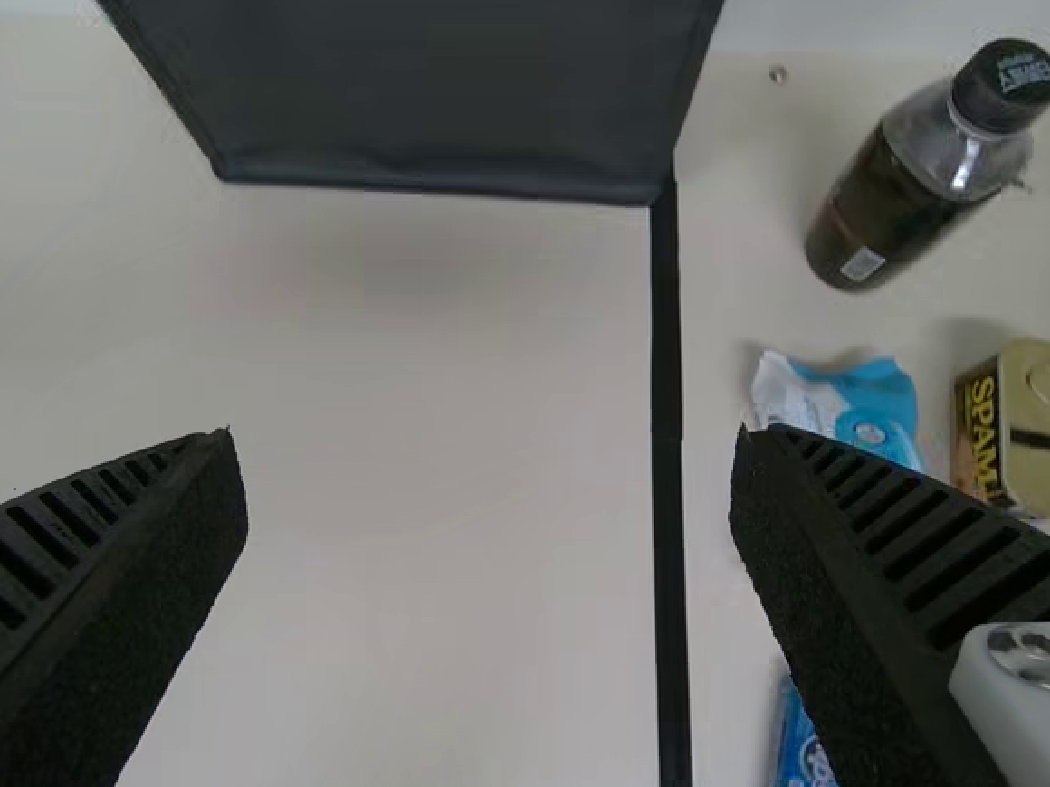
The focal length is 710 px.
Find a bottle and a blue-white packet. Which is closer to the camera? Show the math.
Bottle: at (954, 142), depth: about 35.2 cm
Blue-white packet: at (860, 407), depth: about 39.7 cm
Compare the depths: 35.2 < 39.7
Answer: bottle
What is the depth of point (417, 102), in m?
0.40
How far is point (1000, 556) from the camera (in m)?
0.08
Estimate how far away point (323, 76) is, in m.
0.38
